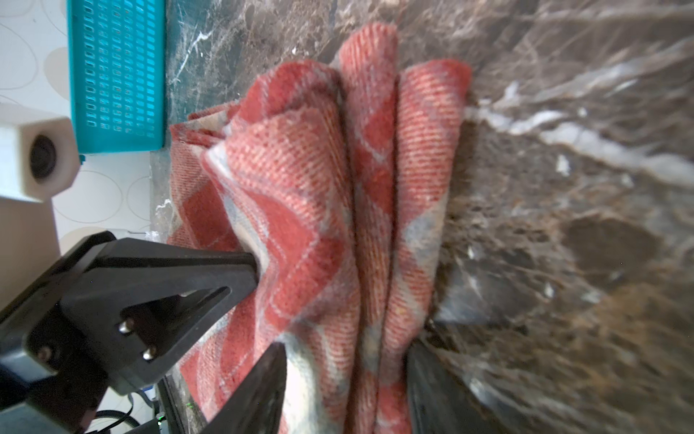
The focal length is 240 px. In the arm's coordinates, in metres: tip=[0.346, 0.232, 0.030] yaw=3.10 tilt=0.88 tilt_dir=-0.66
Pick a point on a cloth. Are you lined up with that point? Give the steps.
Cloth: pixel (312, 169)
Going straight down, the gripper lands at: (344, 354)
Error right in the picture ≈ 0.005 m (as if seen from straight overhead; perspective puts the point's pixel left of the landing spot)
Error up in the picture ≈ 0.063 m
Picture right, in the arm's axes = (cos(yaw), sin(yaw)) = (cos(3.10), sin(3.10)) = (-0.999, 0.042)
Picture up, in the arm's axes = (-sin(yaw), cos(yaw)) = (-0.042, -0.999)
Move = error right × picture right + error up × picture up = 0.005 × (-0.999, 0.042) + 0.063 × (-0.042, -0.999) = (-0.008, -0.063) m
Target = tip + move = (0.346, 0.232) + (-0.008, -0.063) = (0.338, 0.169) m
Length of the move = √((-0.008)² + (-0.063)²) = 0.064 m
Lined up (within 0.02 m)? 0.064 ≥ 0.02, so no
